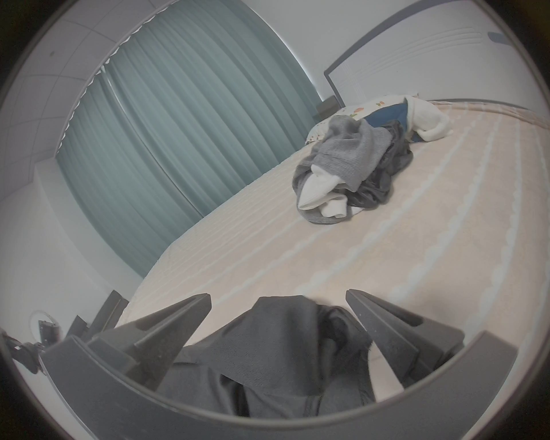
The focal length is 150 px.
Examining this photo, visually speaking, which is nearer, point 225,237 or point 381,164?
point 381,164

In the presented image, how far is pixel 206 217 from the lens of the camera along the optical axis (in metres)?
1.135

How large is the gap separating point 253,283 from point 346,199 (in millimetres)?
207

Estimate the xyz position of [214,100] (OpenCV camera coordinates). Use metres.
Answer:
(-0.551, -1.105, 1.085)

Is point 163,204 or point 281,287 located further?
point 163,204

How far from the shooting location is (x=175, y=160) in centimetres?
125.9

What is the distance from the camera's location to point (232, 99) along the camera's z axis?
43.65 inches

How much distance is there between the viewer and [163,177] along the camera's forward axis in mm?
1304

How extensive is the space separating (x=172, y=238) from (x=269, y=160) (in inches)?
58.06

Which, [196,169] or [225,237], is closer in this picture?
[225,237]

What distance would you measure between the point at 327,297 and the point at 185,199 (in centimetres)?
167.3

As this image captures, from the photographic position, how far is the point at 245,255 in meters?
0.327

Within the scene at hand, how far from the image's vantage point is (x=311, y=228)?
0.270m

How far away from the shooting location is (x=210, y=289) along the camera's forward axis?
296 millimetres

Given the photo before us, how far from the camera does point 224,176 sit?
4.631 feet

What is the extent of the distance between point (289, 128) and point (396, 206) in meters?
1.437

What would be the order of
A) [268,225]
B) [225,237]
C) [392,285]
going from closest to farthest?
1. [392,285]
2. [268,225]
3. [225,237]

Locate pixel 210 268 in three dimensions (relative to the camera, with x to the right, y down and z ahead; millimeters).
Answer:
(-177, 131, 378)

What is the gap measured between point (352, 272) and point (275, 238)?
0.592 feet

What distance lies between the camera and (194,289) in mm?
335

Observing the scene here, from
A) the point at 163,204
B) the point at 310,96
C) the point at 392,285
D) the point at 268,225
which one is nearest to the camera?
the point at 392,285

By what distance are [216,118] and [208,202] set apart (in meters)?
0.842

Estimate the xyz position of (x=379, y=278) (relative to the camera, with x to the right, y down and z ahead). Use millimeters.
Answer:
(113, 62, 134)
